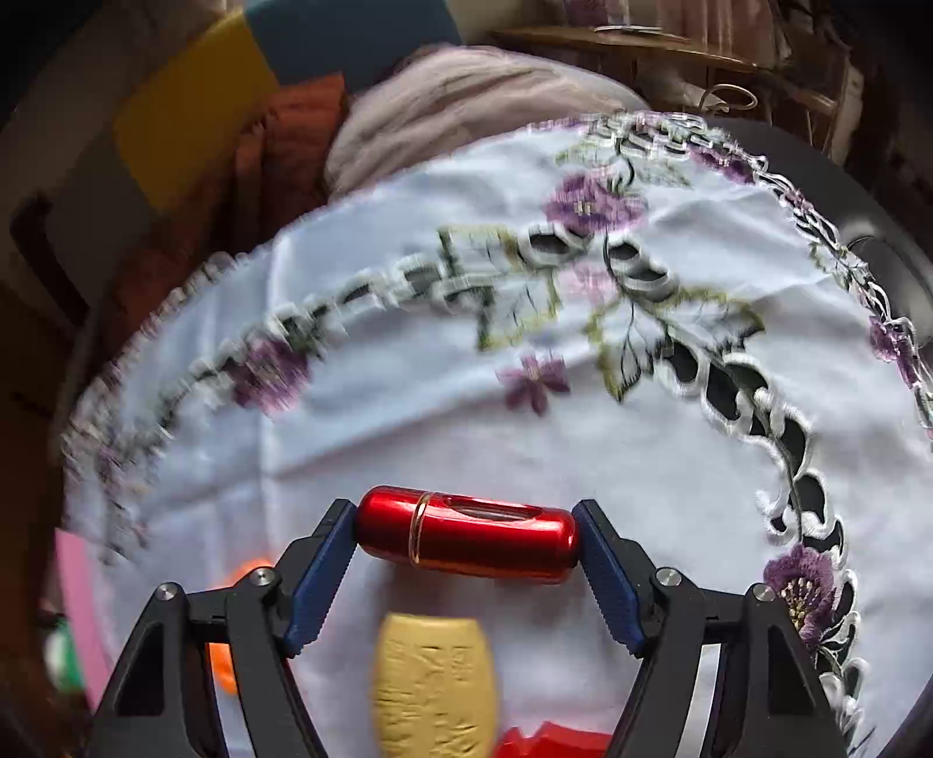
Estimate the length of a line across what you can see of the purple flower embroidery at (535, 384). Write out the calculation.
Real size ≈ 2.5 cm
Edges: (506, 395), (564, 375)
Size in pixels = √((564 − 506)² + (395 − 375)²) = 61 px
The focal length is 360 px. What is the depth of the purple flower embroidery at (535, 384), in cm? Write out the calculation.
Distance from the camera = focal length × real size / size in pixels = 360 × 2.5 / 61 = 14.8 cm
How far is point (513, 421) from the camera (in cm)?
13.5
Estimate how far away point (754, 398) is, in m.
0.113
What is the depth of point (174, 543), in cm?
14.6
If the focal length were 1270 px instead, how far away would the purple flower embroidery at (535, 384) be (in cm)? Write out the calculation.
Distance from the camera = focal length × real size / size in pixels = 1270 × 2.5 / 61 = 52.0 cm
